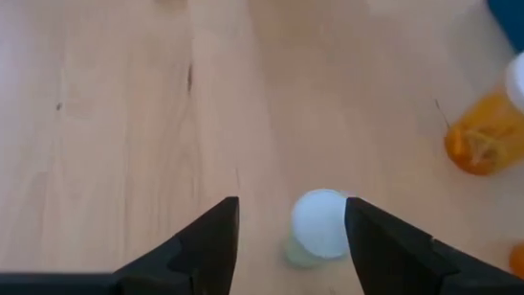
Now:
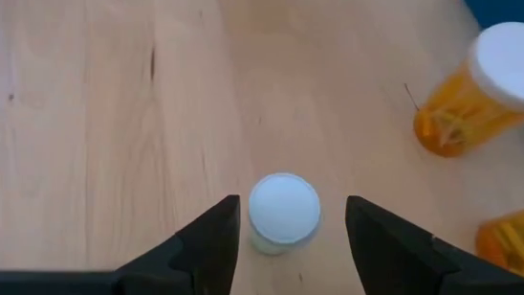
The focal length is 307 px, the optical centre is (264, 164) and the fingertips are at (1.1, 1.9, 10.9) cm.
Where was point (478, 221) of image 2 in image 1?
[512, 242]
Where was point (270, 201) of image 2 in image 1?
[310, 215]
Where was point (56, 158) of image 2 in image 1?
[99, 166]
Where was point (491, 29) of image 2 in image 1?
out of view
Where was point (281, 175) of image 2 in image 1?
[322, 191]
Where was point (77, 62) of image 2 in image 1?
[120, 73]
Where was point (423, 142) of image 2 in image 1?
[453, 159]
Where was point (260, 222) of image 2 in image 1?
[301, 236]
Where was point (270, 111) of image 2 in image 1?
[300, 125]
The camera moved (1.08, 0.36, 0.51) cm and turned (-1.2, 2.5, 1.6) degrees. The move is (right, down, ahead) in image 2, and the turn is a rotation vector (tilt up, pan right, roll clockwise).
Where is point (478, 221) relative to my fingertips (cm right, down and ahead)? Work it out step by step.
In image 1: (512, 242)
Lens distortion: small, but the parallax is too slight for a reliable depth
Depth by eye: about 16.2 cm
Right of the camera: about 11.5 cm
Down from the camera: about 3.1 cm
From the fingertips = (right, down, depth) - fingertips = (11.5, 3.1, 16.2) - (1.1, 1.9, 10.9) = (10.4, 1.2, 5.3) cm
Between the fingers? no
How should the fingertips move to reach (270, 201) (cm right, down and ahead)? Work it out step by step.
In image 1: (310, 215)
Lens distortion: small
Corrected for the turn = (310, 215) rotated by (1.2, -2.5, -1.6) degrees = (298, 207)
Parallax in x = 298 - 270 = 28 px
Pixels from centre = 298 - 264 = 34 px
Depth = (focal length * move right - pixels from centre * move ahead) / parallax = (307 * 1.08 - 34 * 0.51) / 28 = (331.56 - 17.34) / 28 = 314.22 / 28 = 11.2 cm
Right of the camera = (x - centre x) * depth / focal length = (270 - 264) * 11.2 / 307 = 0.2 cm
Down from the camera = (y - centre y) * depth / focal length = (201 - 164) * 11.2 / 307 = 1.3 cm
From the fingertips = (right, down, depth) - fingertips = (0.2, 1.3, 11.2) - (1.1, 1.9, 10.9) = (-0.9, -0.6, 0.3) cm
Between the fingers? yes
